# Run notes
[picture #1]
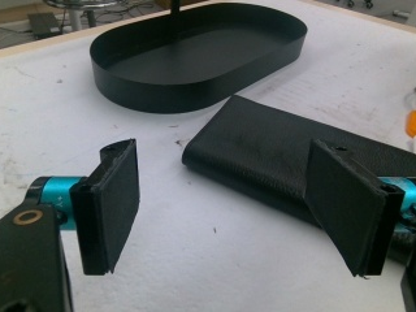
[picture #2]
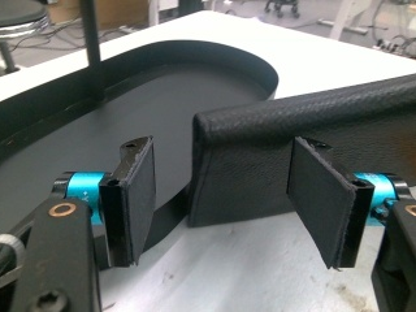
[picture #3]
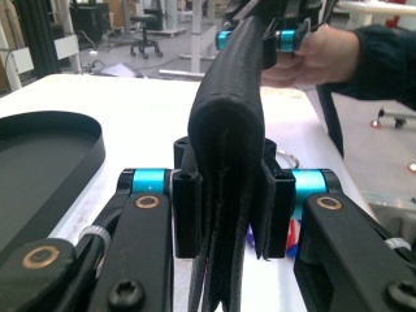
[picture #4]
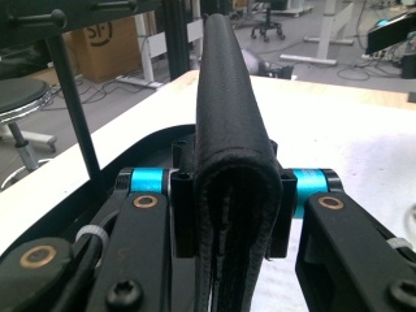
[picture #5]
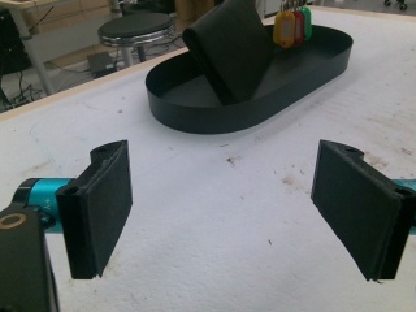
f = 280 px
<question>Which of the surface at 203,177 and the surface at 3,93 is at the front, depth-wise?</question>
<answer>the surface at 203,177</answer>
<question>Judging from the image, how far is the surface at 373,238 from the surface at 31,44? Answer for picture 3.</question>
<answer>1.434 meters</answer>
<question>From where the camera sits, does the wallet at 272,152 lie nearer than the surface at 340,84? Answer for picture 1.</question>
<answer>yes</answer>
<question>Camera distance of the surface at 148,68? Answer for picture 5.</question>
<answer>0.421 meters</answer>
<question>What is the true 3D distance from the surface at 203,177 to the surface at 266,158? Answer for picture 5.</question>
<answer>0.056 meters</answer>
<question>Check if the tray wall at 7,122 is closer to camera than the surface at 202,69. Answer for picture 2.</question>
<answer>yes</answer>
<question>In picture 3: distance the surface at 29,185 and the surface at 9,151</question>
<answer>0.082 meters</answer>
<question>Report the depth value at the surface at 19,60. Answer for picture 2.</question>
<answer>1.677 meters</answer>
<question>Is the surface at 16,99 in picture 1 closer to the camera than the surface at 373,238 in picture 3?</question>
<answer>no</answer>
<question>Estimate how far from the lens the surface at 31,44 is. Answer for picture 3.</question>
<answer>1.156 meters</answer>
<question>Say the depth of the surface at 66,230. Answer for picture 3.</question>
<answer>0.228 meters</answer>
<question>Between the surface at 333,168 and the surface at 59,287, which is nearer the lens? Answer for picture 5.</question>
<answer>the surface at 333,168</answer>
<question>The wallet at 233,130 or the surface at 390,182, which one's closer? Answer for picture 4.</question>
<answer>the wallet at 233,130</answer>
